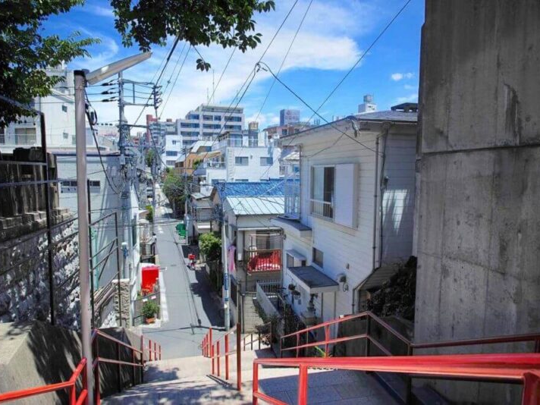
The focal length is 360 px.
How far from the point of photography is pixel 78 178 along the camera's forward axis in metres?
3.18

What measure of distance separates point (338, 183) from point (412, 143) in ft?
7.10

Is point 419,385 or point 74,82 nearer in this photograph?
point 74,82

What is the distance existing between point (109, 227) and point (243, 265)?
23.2 ft

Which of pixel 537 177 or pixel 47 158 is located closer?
pixel 537 177

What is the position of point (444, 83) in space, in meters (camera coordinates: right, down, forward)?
(1.92, -1.32, 3.98)

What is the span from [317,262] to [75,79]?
398 inches

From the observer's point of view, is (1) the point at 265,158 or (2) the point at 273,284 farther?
(1) the point at 265,158

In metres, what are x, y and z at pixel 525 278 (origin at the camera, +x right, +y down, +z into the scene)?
(2.17, 0.65, 3.10)

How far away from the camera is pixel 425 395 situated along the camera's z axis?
409cm

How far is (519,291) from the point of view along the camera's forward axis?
10.4ft

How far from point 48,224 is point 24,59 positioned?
10.1 feet

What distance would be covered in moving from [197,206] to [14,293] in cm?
2784

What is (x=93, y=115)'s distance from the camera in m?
4.66

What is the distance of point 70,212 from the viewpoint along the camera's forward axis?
26.8 ft

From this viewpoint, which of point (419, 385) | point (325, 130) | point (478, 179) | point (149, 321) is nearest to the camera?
point (478, 179)

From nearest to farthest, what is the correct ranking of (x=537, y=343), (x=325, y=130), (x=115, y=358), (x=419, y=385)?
(x=537, y=343), (x=419, y=385), (x=115, y=358), (x=325, y=130)

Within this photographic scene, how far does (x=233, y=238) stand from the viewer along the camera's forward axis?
1971cm

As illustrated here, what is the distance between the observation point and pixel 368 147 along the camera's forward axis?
29.7ft

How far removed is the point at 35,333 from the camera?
10.8 feet

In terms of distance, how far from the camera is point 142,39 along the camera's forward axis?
5.18 metres

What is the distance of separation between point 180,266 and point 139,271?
24.4 ft

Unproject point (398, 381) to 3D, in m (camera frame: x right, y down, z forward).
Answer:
(1.62, 2.26, 4.54)
